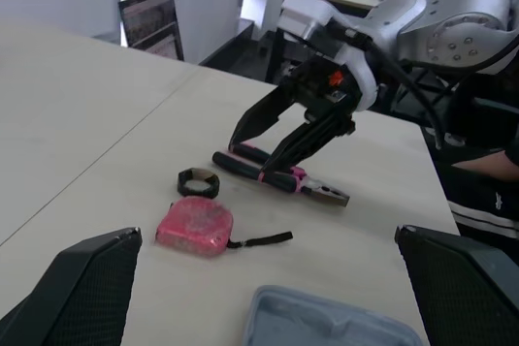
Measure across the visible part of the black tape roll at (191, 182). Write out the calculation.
Real span ≈ 4.1 cm
Endpoints: (177, 181), (218, 184)
Span in the image = sqrt((218 - 177)^2 + (184 - 181)^2) = 41 px
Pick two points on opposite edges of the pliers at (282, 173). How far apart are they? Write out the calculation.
Real span ≈ 15.7 cm
Endpoints: (217, 151), (348, 196)
Span in the image = sqrt((348 - 217)^2 + (196 - 151)^2) = 139 px
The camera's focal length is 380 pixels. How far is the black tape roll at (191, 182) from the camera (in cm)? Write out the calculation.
Distance = focal length * real span / span in the image = 380 * 4.1 / 41 = 38.0 cm
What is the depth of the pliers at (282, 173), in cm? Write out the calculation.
Distance = focal length * real span / span in the image = 380 * 15.7 / 139 = 42.9 cm
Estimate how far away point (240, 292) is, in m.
0.297
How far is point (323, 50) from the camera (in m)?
0.296
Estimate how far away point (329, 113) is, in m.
0.318
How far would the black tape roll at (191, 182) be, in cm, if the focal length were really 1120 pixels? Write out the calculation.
Distance = focal length * real span / span in the image = 1120 * 4.1 / 41 = 112.0 cm
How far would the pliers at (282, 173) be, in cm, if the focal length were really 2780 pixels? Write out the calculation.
Distance = focal length * real span / span in the image = 2780 * 15.7 / 139 = 314.0 cm
